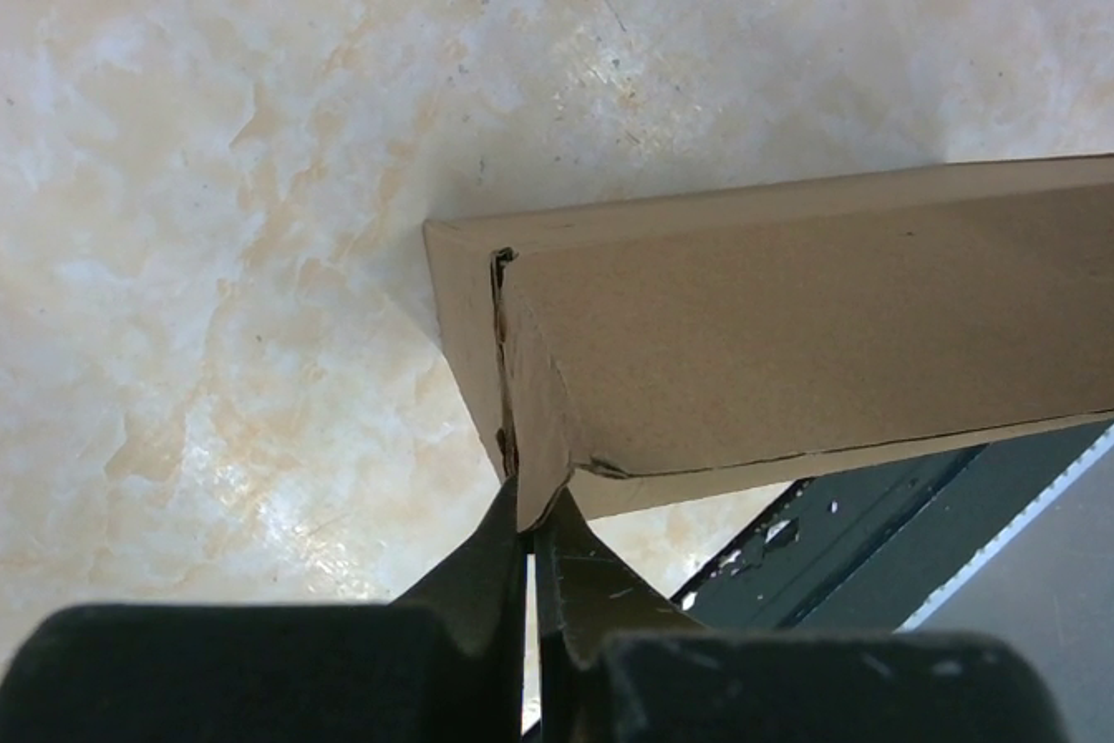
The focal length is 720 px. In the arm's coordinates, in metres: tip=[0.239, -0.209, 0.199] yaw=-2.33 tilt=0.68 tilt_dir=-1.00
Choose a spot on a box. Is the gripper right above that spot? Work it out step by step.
Box: pixel (721, 340)
Going straight down, the gripper lands at: (458, 354)
Error right in the image ≈ 0.028 m
Error up in the image ≈ 0.035 m
Image right, in the arm's axes = (cos(yaw), sin(yaw)) = (cos(-2.33), sin(-2.33)) = (-0.688, -0.725)
Image up, in the arm's axes = (-sin(yaw), cos(yaw)) = (0.725, -0.688)
Move = error right × image right + error up × image up = 0.028 × (-0.688, -0.725) + 0.035 × (0.725, -0.688) = (0.006, -0.044) m
Goal = tip + move = (0.239, -0.209) + (0.006, -0.044) = (0.245, -0.253) m
Length of the move = √(0.006² + (-0.044)²) = 0.044 m
Lined up (within 0.02 m)? 0.044 ≥ 0.02, so no
